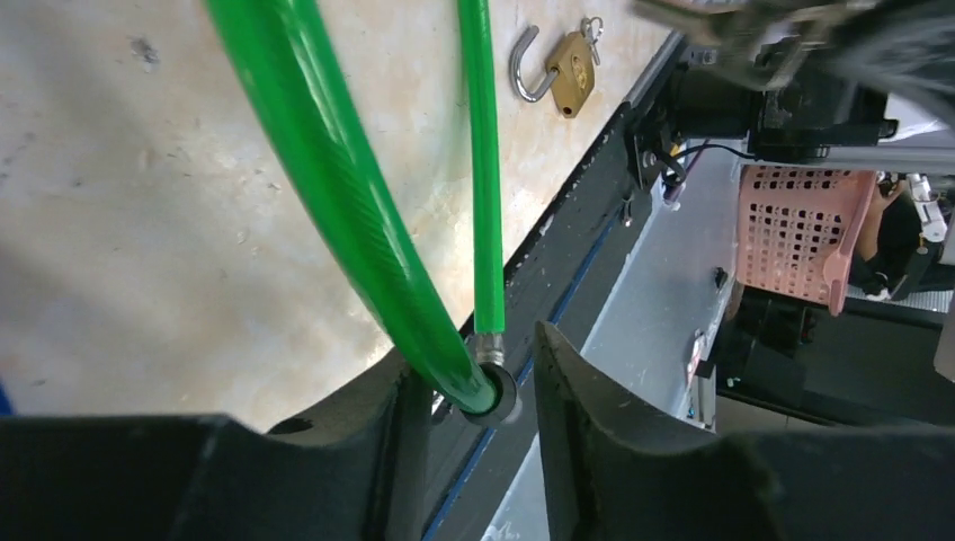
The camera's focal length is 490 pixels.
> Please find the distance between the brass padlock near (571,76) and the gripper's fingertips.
7.4 inches.
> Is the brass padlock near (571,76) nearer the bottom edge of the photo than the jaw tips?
No.
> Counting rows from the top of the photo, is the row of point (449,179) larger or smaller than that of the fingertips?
Smaller.
